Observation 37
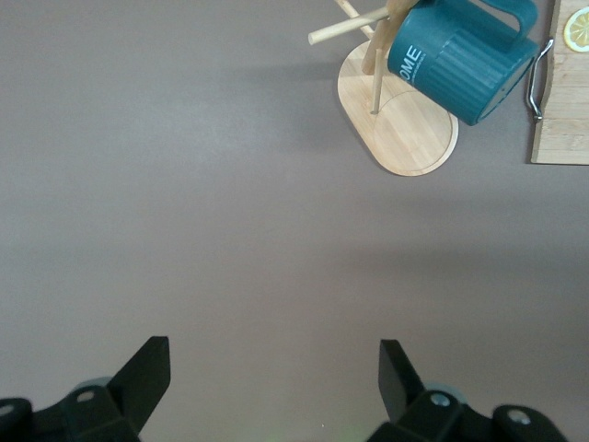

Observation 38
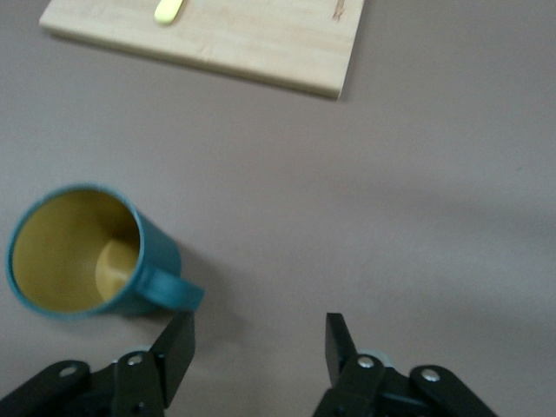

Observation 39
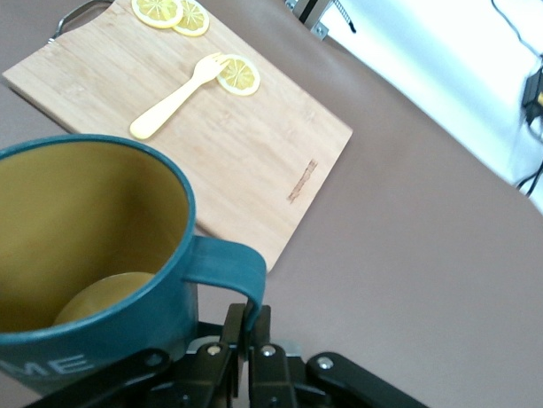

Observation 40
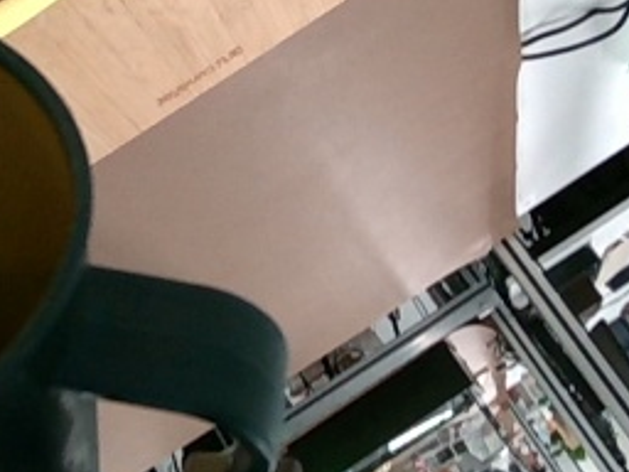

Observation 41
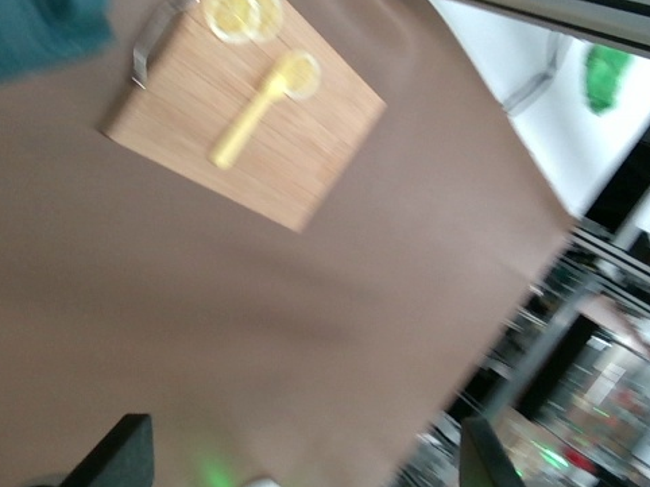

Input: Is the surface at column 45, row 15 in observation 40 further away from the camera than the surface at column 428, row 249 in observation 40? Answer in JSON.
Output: {"result": false}
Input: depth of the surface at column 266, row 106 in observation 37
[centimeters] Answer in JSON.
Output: {"result_cm": 56.5}
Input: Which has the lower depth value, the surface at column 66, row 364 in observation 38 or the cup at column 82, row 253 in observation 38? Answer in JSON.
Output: {"result": "surface at column 66, row 364 in observation 38"}
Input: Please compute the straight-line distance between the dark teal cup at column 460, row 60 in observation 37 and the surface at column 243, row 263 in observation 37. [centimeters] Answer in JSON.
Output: {"result_cm": 44.5}
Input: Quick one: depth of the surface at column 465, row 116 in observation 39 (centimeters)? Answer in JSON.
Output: {"result_cm": 63.5}
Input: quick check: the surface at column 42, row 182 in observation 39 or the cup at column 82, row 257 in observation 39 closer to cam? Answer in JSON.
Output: {"result": "surface at column 42, row 182 in observation 39"}
